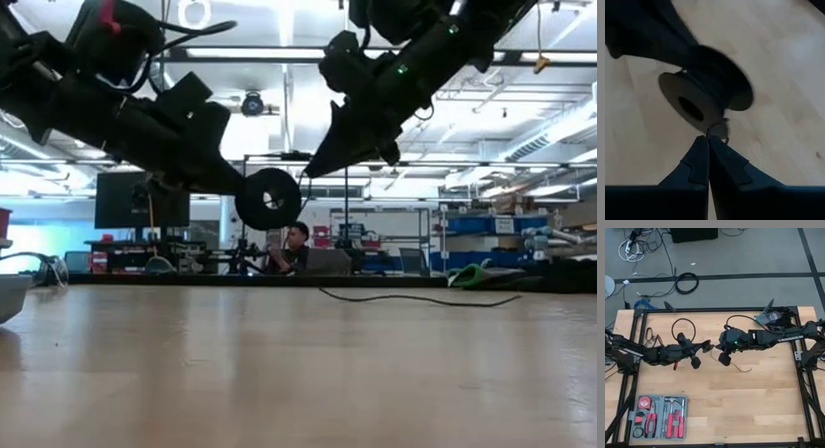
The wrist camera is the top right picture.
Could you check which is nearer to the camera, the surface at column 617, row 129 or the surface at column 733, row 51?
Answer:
the surface at column 617, row 129
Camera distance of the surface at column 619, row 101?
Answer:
27cm
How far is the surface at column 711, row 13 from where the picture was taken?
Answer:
37cm
